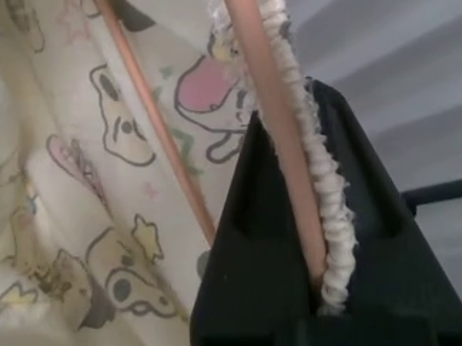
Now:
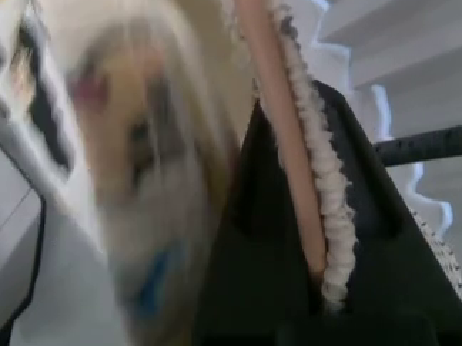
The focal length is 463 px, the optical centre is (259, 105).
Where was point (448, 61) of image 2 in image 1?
[400, 134]
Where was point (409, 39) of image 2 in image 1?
[364, 111]
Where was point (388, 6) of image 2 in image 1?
[344, 80]
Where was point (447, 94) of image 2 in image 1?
[399, 166]
